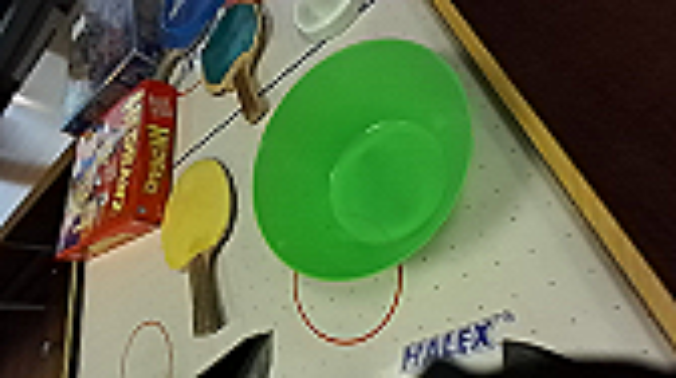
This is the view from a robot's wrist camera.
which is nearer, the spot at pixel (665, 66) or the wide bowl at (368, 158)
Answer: The wide bowl at (368, 158) is nearer.
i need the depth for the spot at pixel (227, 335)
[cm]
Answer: About 42.6 centimetres from the camera.
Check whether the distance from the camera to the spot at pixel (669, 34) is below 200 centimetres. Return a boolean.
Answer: true
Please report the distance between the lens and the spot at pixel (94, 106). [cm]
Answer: The spot at pixel (94, 106) sits about 75.5 centimetres away.
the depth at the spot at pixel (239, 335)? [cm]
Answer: Looks like 41.2 centimetres.
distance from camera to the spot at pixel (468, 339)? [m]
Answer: Maybe 0.269 metres.
